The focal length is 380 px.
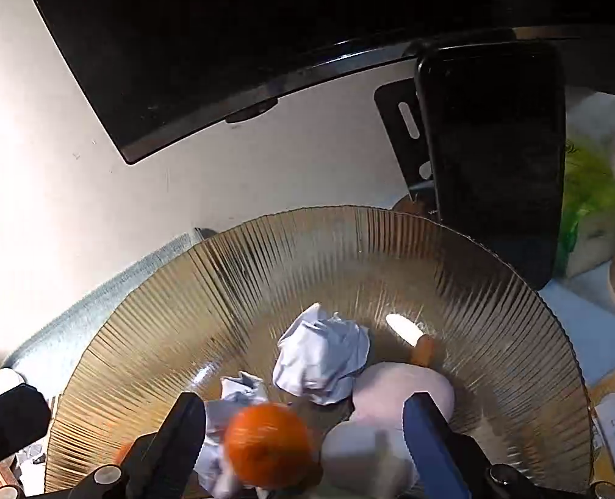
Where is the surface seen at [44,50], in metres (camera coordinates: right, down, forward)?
(-0.183, -0.151, 0.191)

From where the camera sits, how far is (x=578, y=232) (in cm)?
19.6

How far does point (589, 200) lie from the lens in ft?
0.62

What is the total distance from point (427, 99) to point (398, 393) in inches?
5.54

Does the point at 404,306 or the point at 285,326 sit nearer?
the point at 404,306

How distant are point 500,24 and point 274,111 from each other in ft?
0.56

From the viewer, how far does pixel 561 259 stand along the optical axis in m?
0.22

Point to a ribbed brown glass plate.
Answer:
[511,310]

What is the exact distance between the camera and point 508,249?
203 mm

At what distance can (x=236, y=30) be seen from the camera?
0.13 m

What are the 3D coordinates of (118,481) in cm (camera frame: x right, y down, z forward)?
(-4.1, 4.9, 6.2)

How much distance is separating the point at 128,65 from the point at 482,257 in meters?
0.19

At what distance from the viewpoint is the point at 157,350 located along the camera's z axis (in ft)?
0.76

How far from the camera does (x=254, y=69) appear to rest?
14.2 cm

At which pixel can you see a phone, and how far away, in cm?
[493,158], 17.0 cm

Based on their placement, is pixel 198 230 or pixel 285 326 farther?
pixel 198 230

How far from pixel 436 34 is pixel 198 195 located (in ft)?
0.71

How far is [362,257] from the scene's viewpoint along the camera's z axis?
0.23 metres

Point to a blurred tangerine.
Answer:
(267,444)

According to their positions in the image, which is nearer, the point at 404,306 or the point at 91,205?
the point at 404,306
